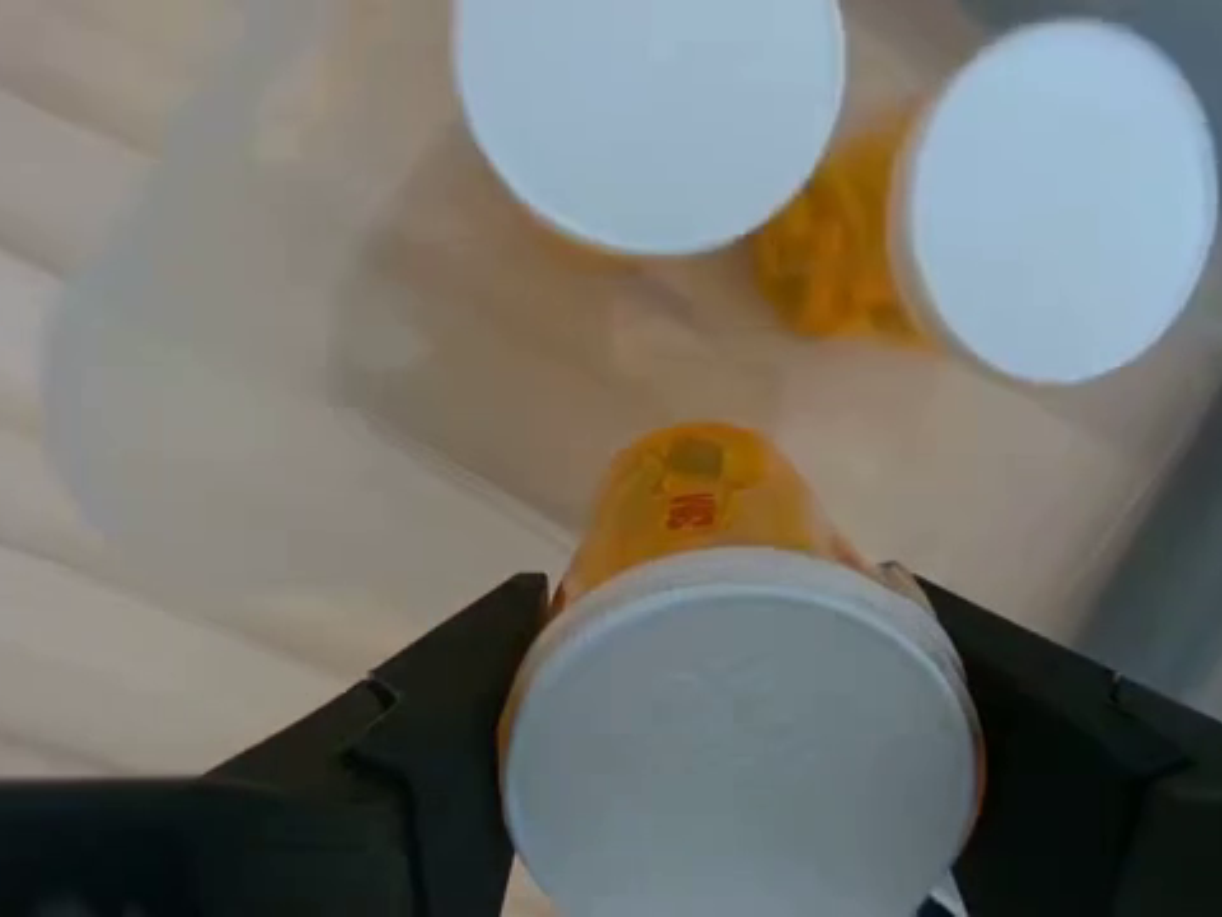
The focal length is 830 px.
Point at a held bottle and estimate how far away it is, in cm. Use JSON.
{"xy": [734, 701], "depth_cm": 7.1}
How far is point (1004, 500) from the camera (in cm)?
19.2
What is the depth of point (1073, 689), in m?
0.072
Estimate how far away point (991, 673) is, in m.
0.078
